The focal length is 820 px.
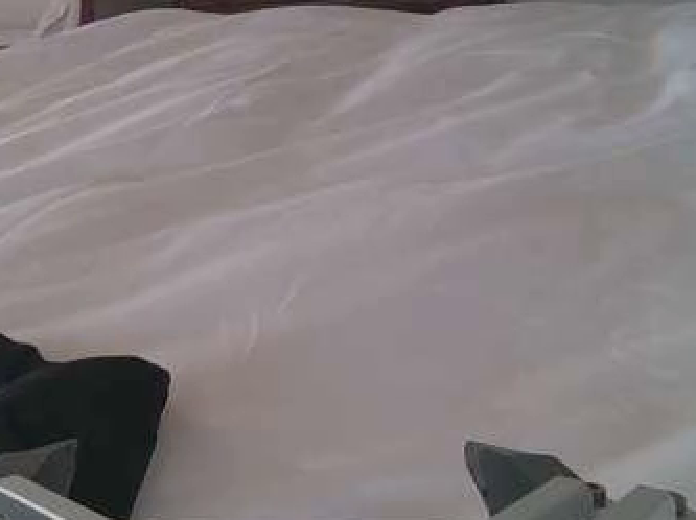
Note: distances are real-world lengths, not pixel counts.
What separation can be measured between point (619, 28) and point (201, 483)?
3.045ft

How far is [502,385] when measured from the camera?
0.33 m

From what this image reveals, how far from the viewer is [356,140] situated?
2.033 feet

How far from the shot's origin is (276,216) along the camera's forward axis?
0.48 metres

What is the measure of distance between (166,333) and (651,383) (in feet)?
0.66

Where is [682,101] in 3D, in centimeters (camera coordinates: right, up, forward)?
(24.8, 11.9, 65.3)

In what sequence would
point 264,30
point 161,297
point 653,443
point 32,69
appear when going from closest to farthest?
point 653,443 < point 161,297 < point 32,69 < point 264,30

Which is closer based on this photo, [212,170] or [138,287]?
[138,287]

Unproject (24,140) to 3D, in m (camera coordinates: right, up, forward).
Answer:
(-0.276, 0.102, 0.671)

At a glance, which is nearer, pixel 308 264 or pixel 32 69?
pixel 308 264

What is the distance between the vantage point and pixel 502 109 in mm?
678

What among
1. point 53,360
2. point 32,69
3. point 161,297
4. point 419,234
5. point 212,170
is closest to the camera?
point 53,360

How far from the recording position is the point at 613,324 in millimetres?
371

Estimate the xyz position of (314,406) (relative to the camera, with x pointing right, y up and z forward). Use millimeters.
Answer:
(-14, -57, 320)

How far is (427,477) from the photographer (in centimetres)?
28.6

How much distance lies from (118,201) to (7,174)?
0.427ft

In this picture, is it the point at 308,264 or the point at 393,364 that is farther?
the point at 308,264

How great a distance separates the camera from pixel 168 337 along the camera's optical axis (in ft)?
1.18

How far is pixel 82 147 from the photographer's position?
63.0cm

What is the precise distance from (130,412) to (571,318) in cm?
20.1

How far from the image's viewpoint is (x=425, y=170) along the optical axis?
546 millimetres

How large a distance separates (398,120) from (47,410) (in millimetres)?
473

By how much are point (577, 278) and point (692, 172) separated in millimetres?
170
